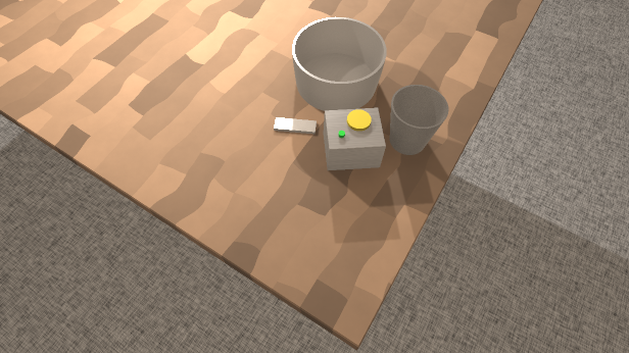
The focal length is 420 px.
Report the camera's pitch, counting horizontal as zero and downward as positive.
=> 60°
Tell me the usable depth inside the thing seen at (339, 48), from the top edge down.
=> 8.2 cm
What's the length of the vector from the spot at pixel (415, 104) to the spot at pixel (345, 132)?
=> 14.0 cm
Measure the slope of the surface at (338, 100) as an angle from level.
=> 85°
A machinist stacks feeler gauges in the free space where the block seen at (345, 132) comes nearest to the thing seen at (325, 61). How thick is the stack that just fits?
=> 3.9 cm
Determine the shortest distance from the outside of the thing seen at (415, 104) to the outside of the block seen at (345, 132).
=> 1.7 cm
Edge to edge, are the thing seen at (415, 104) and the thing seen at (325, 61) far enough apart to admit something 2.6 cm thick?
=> yes
